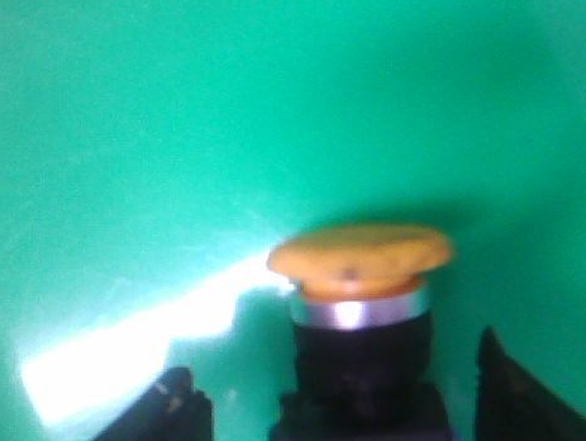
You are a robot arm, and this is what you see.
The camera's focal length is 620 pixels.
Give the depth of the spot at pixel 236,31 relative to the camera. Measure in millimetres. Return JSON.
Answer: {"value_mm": 151}
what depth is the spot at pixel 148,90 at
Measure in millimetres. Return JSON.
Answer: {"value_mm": 153}
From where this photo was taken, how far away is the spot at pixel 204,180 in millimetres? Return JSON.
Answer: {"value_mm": 152}
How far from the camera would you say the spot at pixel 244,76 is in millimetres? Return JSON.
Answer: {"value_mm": 151}
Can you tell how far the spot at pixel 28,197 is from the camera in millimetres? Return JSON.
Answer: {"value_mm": 156}
